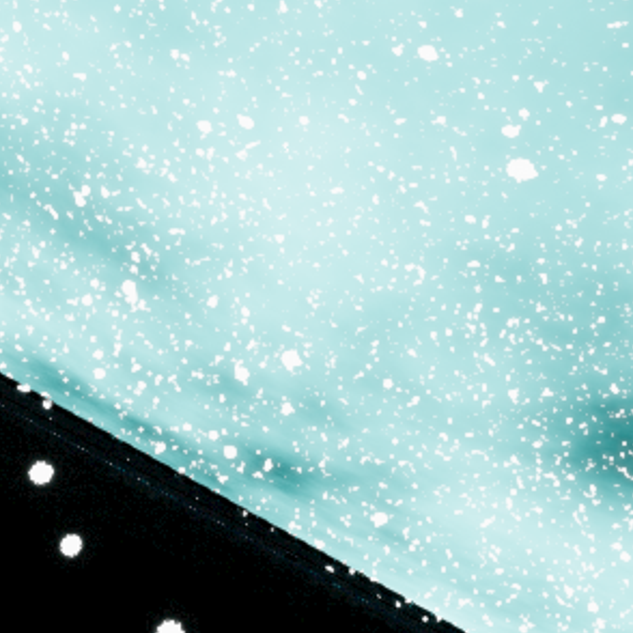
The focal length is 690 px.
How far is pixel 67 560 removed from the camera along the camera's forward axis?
6.63 m

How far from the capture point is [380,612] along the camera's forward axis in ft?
24.6

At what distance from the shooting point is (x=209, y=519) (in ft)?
23.8

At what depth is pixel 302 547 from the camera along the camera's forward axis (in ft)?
90.4

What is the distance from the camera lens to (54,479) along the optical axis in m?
6.86

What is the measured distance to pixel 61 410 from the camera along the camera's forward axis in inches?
1012

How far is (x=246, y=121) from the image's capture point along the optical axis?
581 centimetres

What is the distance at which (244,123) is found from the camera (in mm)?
5799

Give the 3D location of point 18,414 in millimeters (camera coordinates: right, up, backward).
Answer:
(-3139, -1025, -6947)

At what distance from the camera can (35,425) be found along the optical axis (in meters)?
6.97
